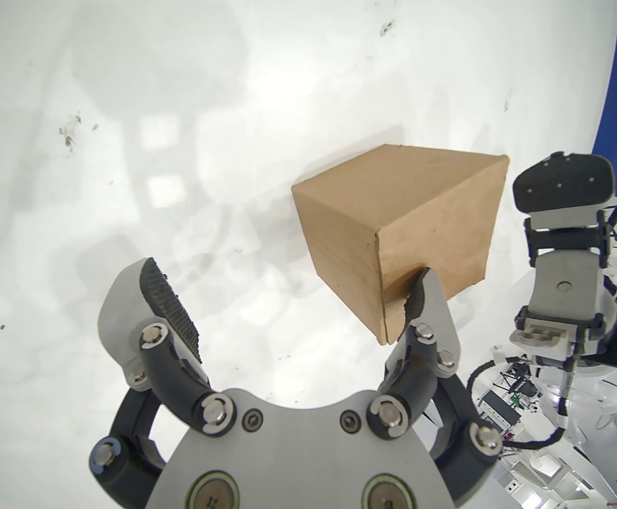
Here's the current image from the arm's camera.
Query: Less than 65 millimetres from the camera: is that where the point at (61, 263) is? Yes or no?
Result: no
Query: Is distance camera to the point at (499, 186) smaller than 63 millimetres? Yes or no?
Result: no
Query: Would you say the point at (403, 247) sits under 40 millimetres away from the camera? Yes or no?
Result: no
